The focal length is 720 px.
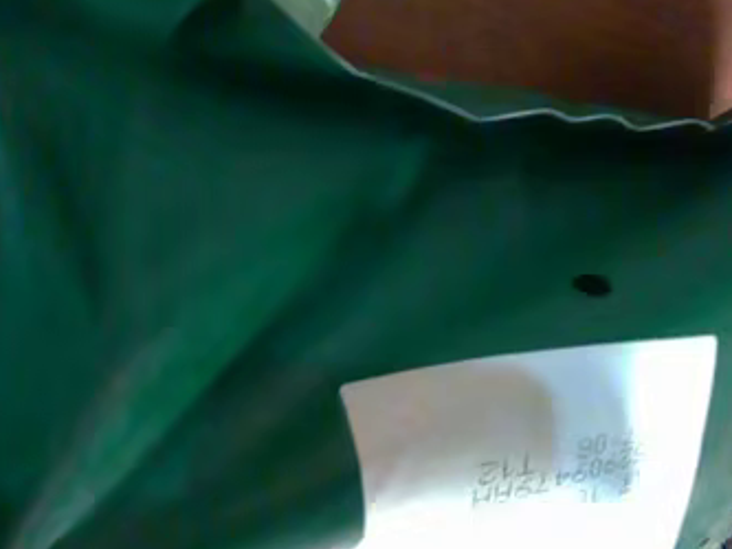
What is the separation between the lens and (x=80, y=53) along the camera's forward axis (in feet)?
0.285

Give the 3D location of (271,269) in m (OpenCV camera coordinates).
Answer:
(-0.012, -0.001, 0.088)

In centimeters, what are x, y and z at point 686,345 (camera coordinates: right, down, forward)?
(4.9, 1.1, 10.7)

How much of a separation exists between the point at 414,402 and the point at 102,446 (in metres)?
0.036

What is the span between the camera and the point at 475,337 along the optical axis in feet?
0.311

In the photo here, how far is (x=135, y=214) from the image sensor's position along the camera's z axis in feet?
0.270

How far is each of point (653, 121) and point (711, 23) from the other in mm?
74

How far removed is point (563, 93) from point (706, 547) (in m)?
0.106

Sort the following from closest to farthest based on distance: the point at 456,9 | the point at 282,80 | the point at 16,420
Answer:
the point at 16,420, the point at 282,80, the point at 456,9

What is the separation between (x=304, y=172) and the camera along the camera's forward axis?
0.094 metres

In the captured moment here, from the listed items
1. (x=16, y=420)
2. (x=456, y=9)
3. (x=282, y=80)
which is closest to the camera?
(x=16, y=420)

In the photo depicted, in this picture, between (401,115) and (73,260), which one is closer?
(73,260)

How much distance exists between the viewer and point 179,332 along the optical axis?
0.261 ft

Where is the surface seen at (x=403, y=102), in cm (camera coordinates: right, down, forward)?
(0.5, -2.5, 10.5)

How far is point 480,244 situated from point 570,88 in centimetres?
8.8

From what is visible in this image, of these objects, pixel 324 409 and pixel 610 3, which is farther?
pixel 610 3

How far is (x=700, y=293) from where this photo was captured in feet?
0.361

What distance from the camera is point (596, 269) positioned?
10.7 cm

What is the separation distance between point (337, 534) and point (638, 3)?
0.489ft

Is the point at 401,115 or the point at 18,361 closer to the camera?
the point at 18,361

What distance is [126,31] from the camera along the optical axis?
91mm

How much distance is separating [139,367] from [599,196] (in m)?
0.076

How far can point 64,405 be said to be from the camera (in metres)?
0.073
